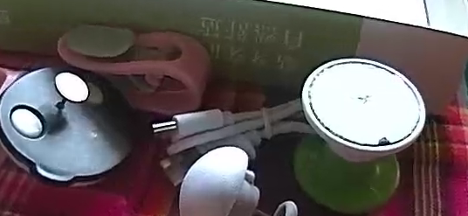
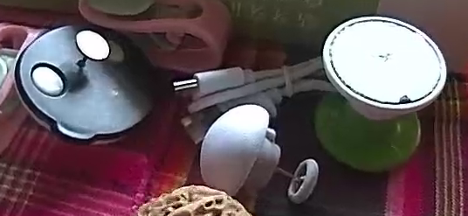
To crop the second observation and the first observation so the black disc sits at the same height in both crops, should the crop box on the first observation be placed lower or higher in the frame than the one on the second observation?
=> lower
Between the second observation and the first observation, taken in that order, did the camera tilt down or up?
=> up
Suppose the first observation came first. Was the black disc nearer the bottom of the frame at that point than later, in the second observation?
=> yes
